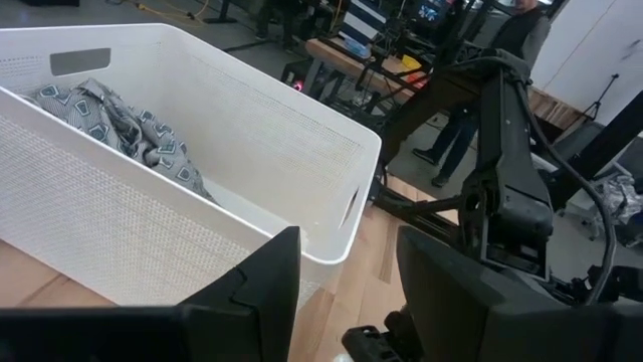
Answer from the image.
> How far is the cloth at column 87, row 106 from my fingertips?
Around 359 mm.
